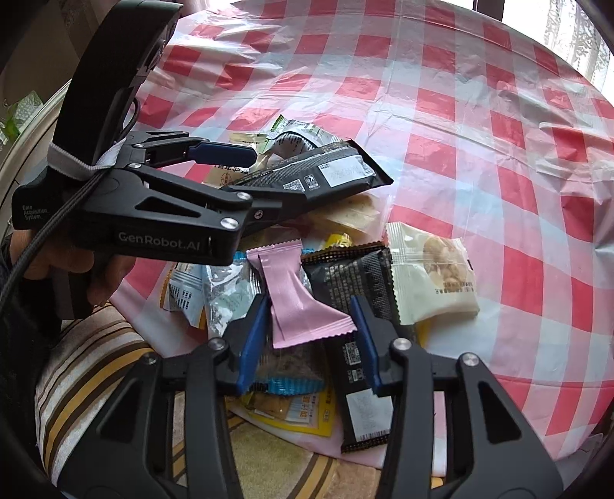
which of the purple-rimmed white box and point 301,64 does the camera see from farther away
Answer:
Can't see any purple-rimmed white box.
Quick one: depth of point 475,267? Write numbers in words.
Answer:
Fifteen centimetres.
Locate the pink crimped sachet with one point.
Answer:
299,299
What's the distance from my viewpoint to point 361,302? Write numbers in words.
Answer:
Ten centimetres.
